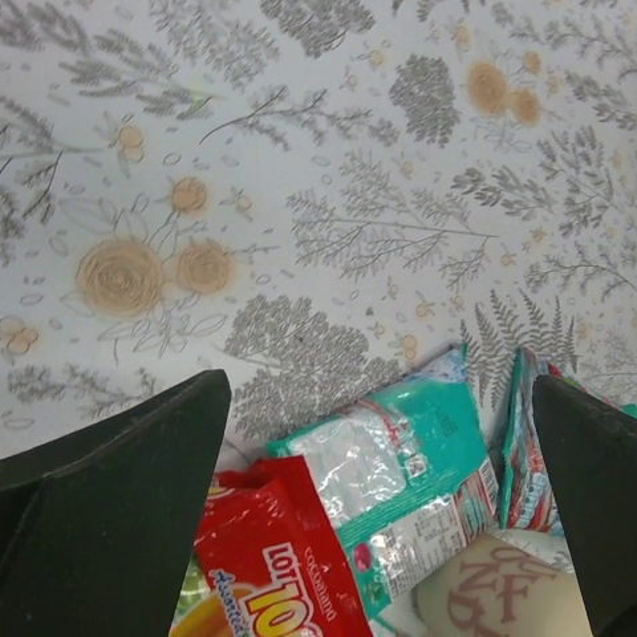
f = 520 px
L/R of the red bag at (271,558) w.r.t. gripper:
left
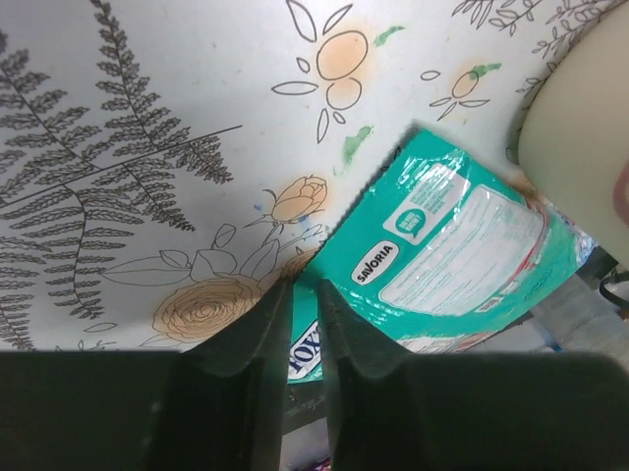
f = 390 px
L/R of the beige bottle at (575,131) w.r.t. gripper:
right
